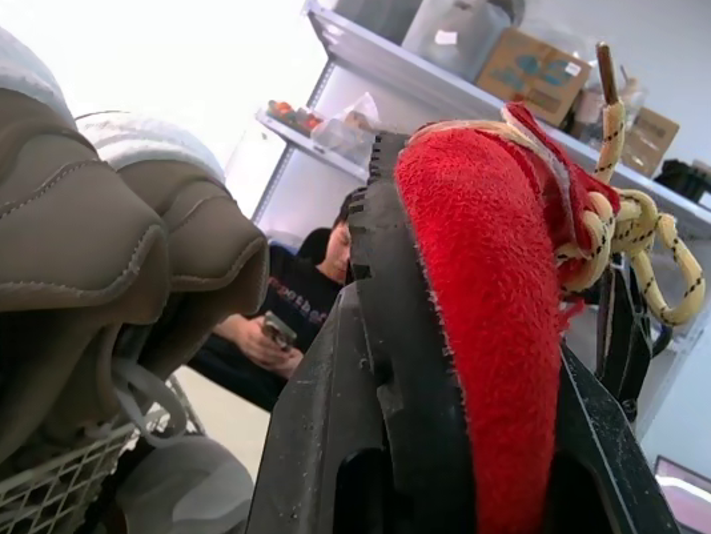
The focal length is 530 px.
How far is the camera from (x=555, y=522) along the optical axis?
0.191 feet

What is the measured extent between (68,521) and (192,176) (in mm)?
159

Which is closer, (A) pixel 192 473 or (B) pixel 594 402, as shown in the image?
(B) pixel 594 402

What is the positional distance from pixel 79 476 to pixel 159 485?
0.033 m

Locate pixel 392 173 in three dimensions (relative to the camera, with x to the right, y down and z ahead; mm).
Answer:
(6, -14, 78)

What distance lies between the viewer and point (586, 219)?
0.094 meters

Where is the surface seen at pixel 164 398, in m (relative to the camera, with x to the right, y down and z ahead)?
(-0.076, 0.052, 0.213)

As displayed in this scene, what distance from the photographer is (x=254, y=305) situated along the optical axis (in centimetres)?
21.5

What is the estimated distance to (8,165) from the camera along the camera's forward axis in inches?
5.20

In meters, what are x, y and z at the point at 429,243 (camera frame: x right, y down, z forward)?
(0.009, -0.003, 0.065)

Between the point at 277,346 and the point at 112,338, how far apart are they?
89.2cm

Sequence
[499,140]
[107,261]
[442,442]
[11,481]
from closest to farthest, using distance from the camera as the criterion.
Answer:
[442,442]
[499,140]
[107,261]
[11,481]

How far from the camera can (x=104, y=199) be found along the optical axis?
0.464ft

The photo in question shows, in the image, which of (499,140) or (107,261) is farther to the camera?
(107,261)

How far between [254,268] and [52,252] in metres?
0.088

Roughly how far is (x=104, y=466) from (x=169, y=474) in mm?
31

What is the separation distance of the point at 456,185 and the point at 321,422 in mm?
34

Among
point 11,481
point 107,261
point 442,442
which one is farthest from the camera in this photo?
point 11,481

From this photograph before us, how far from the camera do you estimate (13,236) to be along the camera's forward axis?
123 mm

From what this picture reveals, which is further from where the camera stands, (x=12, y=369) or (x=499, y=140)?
(x=12, y=369)

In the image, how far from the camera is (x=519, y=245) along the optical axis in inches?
2.49

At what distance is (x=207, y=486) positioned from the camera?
0.222 metres

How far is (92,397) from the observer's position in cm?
19.5
